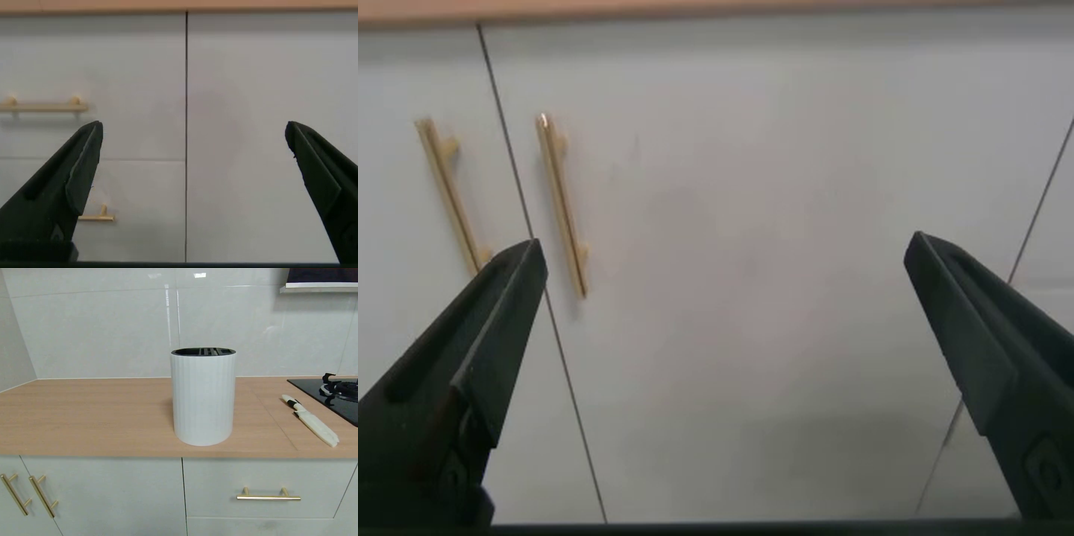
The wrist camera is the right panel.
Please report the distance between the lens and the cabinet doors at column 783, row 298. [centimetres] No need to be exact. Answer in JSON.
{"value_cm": 42}

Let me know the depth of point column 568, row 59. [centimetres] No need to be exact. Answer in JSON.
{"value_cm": 30}

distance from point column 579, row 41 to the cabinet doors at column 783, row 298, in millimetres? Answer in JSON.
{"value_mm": 253}

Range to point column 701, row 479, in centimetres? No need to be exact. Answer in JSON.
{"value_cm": 59}

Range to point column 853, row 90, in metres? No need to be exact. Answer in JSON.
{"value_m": 0.32}

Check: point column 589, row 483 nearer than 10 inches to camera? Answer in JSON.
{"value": false}

